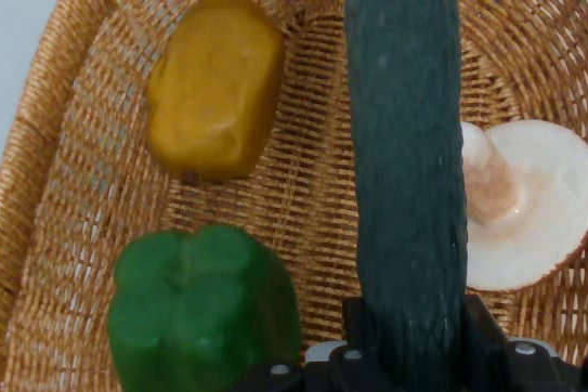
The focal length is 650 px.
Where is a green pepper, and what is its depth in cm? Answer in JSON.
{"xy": [201, 316], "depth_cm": 21.9}
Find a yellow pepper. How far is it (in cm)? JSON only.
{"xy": [213, 88], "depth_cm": 28.7}
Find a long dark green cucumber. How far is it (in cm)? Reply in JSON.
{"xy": [404, 185], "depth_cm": 16.7}
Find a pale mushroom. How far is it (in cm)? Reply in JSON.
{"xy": [528, 211], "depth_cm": 25.5}
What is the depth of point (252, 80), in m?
0.287
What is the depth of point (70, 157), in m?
0.306
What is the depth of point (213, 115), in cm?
28.4
